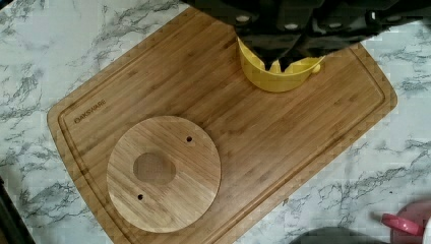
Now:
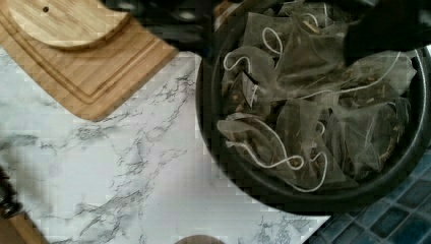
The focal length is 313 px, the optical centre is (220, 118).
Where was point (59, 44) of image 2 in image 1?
[150, 230]
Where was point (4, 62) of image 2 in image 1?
[92, 225]
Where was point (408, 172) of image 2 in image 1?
out of view
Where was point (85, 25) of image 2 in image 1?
[173, 215]
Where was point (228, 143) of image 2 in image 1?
out of view
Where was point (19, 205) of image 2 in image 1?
out of view
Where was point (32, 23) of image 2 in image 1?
[127, 209]
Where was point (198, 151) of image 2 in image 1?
out of view
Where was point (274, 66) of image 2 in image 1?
out of view
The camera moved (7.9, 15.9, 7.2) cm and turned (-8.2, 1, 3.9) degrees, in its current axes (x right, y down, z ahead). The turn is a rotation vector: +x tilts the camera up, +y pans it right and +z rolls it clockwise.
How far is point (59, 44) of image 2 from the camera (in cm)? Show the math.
In image 1: (150, 230)
Lens distortion: small
Without the rotation = (150, 230) rotated by (8.2, -1, -3.9) degrees = (153, 186)
Shift in y = 186 − 44 = 142 px
Pixels from centre = 186 − 118 = 68 px
Depth = (focal length × move down − pixels from centre × move ahead) / shift = (313 × 15.9 − 68 × 7.2) / 142 = (4976.7 − 489.6) / 142 = 4487.1 / 142 = 31.6 cm
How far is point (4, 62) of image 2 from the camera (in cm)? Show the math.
In image 1: (92, 225)
Lens distortion: small
Without the rotation = (92, 225) rotated by (8.2, -1, -3.9) degrees = (97, 186)
Shift in y = 186 − 62 = 124 px
Pixels from centre = 186 − 118 = 68 px
Depth = (focal length × move down − pixels from centre × move ahead) / shift = (313 × 15.9 − 68 × 7.2) / 124 = (4976.7 − 489.6) / 124 = 4487.1 / 124 = 36.2 cm
